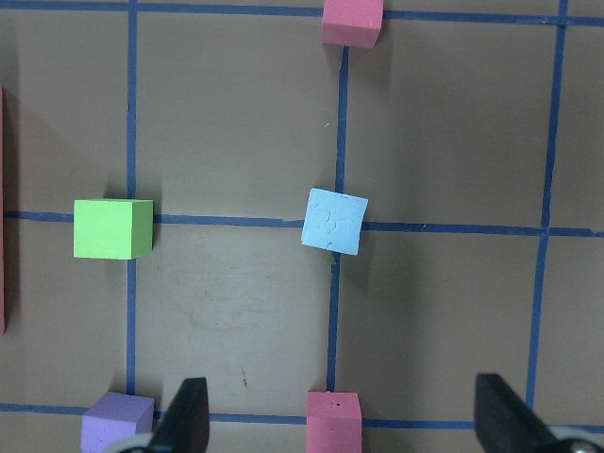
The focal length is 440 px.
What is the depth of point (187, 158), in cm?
50.7
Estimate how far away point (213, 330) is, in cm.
52.3
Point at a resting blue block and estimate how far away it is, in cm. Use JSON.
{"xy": [334, 214], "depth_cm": 45.6}
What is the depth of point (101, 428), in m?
0.474
